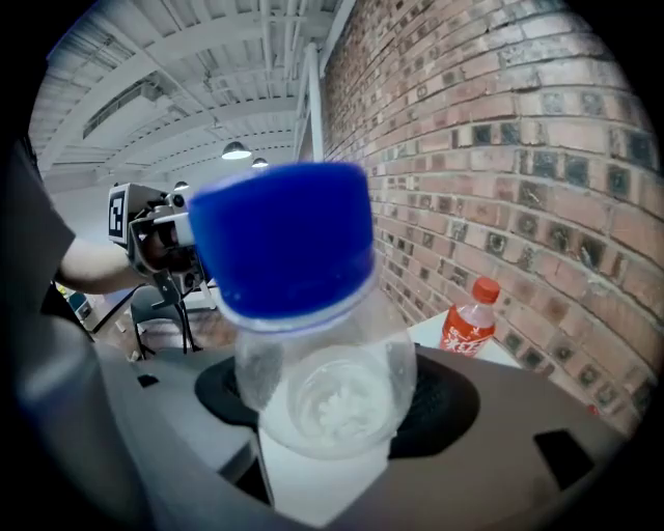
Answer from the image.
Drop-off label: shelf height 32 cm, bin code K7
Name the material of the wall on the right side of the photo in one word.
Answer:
Brick
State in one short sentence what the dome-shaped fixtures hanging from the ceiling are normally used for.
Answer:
They are lamps used to light the room.
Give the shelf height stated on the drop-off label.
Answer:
32 cm
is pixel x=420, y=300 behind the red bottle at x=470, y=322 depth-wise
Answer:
Yes.
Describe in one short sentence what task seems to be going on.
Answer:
A clear bottle with a blue cap seems to be being handled with a gripper.
